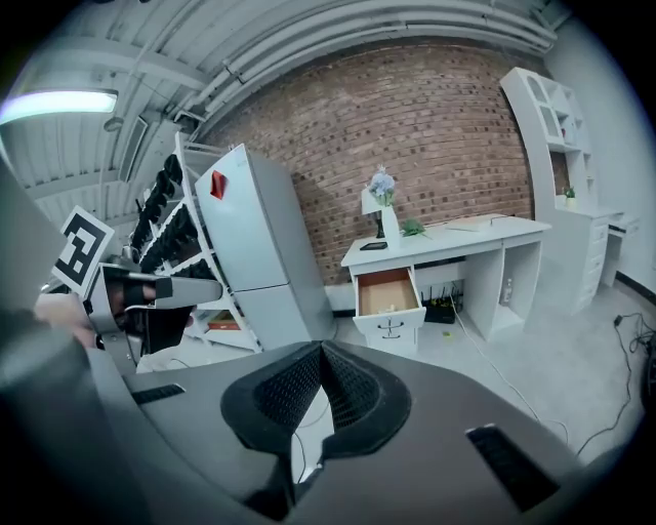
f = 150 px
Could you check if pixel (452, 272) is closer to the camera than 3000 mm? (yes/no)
Yes.
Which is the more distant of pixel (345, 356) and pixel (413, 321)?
Pixel (413, 321).
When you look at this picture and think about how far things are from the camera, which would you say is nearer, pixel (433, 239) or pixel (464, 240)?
Pixel (464, 240).
